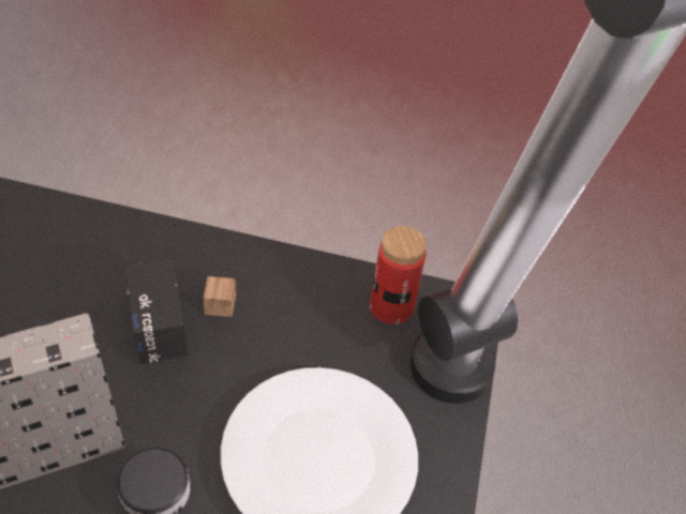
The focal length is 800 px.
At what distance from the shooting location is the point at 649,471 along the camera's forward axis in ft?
5.730

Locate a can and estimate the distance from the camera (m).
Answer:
(153, 483), 0.947 m

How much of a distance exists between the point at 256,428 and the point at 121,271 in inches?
13.45

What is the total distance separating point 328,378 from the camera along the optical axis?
1.081 meters

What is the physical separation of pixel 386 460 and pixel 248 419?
0.184 metres

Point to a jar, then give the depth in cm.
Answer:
(398, 274), 108.0 cm

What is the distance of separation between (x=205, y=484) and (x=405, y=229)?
422 millimetres

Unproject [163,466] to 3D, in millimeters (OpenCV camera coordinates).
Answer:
(-217, 254, 962)

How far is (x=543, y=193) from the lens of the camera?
76.4 centimetres

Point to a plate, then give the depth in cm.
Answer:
(318,448), 102.9 cm

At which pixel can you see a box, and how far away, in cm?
(32, 401), 86.0 cm

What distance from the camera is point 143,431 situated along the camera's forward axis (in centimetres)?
102.8

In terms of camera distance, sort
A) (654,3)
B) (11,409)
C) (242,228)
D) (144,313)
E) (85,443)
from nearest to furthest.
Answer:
(654,3)
(11,409)
(85,443)
(144,313)
(242,228)

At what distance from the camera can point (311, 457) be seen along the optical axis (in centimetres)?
101.9

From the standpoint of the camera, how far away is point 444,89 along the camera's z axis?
2.569 meters

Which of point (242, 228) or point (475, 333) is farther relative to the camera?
point (242, 228)

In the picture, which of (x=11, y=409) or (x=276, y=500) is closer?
(x=11, y=409)

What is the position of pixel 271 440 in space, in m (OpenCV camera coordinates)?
(-0.092, 0.237, 1.030)

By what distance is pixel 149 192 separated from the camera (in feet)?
7.147

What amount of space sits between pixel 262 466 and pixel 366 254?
1.129 meters

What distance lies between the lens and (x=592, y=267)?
211.9 cm
